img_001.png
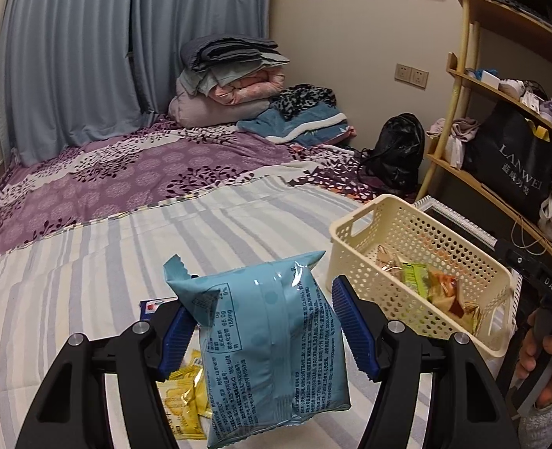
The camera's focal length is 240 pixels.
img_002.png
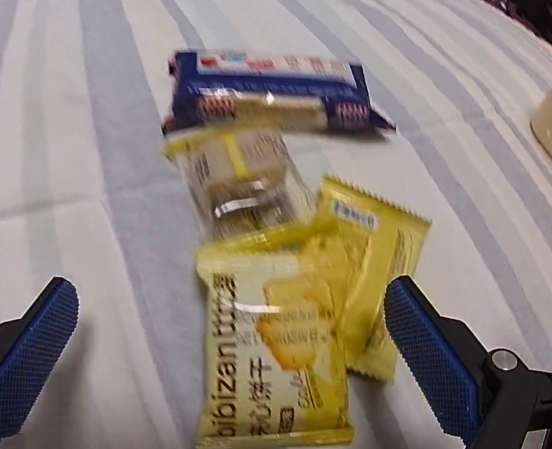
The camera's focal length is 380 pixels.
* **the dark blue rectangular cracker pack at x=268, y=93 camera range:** 7 inches.
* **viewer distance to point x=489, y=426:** 2 inches.
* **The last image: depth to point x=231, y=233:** 6 inches.
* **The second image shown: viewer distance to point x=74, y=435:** 4 inches.
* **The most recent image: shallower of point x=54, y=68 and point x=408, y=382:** Point x=408, y=382.
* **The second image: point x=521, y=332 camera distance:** 6 inches.
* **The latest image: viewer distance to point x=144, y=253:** 6 inches.
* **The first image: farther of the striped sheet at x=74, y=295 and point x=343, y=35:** Point x=343, y=35.
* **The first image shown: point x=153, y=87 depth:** 44 inches.
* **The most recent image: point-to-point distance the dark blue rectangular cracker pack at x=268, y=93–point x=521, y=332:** 7 inches.
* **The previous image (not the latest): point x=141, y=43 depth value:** 35 inches.
